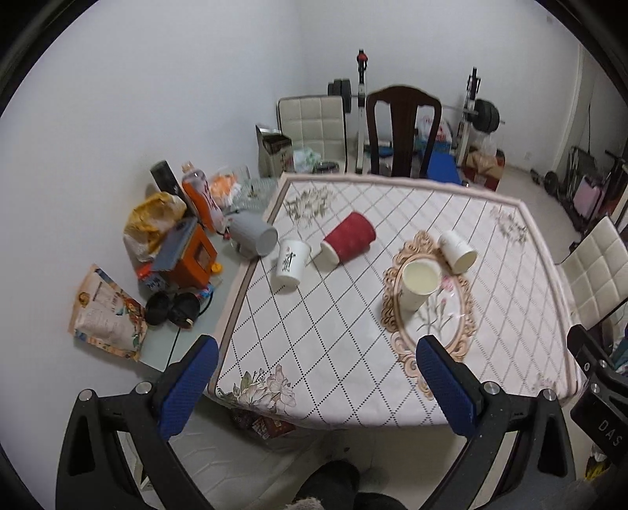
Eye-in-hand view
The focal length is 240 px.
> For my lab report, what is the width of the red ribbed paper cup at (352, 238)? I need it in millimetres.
86 millimetres.
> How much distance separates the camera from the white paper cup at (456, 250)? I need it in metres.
0.493 metres.
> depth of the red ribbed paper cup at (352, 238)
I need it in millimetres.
539 millimetres.
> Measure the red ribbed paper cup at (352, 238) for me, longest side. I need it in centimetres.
12.7 centimetres.
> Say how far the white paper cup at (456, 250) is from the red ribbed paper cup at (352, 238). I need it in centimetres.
25.1 centimetres.
